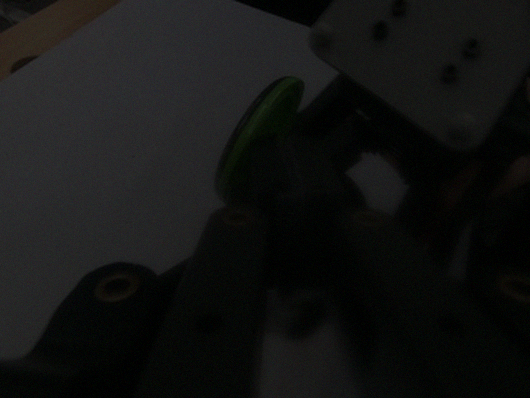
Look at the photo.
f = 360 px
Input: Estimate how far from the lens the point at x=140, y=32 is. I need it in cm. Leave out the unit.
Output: 45.8
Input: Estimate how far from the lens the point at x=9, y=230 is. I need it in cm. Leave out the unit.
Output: 28.3
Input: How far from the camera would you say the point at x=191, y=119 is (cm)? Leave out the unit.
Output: 37.6
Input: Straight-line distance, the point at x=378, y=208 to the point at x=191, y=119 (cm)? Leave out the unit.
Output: 20.8
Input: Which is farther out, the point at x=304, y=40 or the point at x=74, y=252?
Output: point at x=304, y=40
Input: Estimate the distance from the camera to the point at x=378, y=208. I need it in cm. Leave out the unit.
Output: 34.0
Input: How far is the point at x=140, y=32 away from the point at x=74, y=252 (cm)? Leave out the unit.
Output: 31.3
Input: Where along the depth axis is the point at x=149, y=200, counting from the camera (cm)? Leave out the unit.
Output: 31.5
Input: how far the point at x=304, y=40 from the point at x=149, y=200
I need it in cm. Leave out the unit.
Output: 31.9
